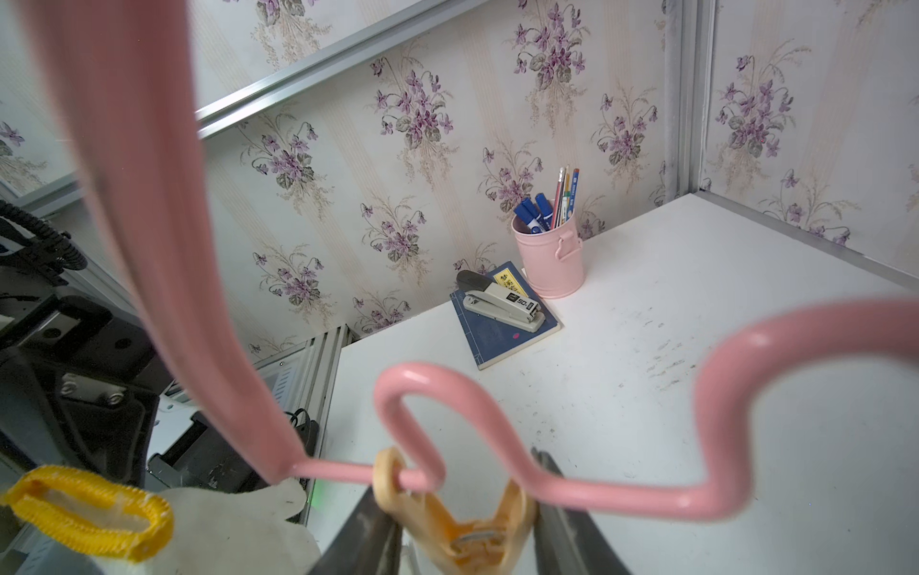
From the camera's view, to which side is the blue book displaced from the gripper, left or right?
Right.
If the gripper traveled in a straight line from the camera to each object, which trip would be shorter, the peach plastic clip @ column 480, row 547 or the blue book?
The peach plastic clip.
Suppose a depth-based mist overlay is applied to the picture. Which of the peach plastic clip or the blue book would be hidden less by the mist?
The peach plastic clip.
